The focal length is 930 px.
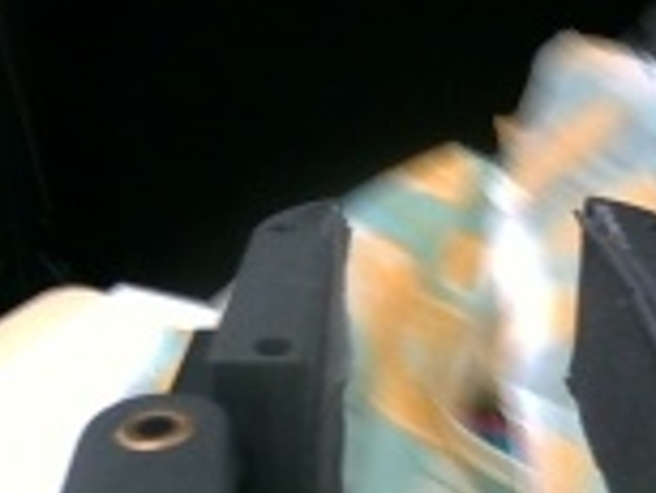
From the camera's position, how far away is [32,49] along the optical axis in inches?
57.72

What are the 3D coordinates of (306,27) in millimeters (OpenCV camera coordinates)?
(-29, -313, 1329)

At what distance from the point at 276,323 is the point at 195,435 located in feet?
0.05

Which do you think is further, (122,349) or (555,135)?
(122,349)

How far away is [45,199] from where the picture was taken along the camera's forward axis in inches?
61.57

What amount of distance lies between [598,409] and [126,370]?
1.620 feet

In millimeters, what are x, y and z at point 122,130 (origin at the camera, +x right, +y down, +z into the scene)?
(-338, -192, 1551)

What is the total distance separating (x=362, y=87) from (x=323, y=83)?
0.06 meters

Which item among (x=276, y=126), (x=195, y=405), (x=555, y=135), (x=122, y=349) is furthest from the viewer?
(x=276, y=126)

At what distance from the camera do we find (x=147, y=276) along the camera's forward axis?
164.2 cm

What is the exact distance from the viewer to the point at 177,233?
157.2 cm

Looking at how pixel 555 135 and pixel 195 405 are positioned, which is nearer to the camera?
pixel 195 405

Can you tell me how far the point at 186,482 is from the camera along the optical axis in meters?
0.07

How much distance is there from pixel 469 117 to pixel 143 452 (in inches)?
48.28

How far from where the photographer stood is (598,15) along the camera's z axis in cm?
114.1

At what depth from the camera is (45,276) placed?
62.93 inches

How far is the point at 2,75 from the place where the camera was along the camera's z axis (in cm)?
143.8

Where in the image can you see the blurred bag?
(430,413)
